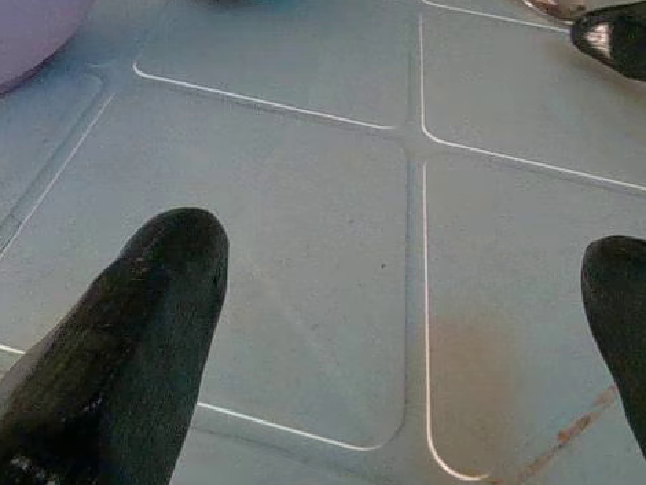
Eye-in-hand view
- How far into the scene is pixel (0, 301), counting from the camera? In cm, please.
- That's 13.7 cm.
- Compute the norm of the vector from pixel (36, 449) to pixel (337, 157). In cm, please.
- It's about 13.5 cm.
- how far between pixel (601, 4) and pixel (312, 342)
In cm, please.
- Around 25.2 cm, point to point.
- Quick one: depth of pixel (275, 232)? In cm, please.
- About 15.6 cm.
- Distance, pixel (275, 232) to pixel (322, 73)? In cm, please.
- 8.4 cm
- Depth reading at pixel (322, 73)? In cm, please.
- I'd estimate 21.1 cm.
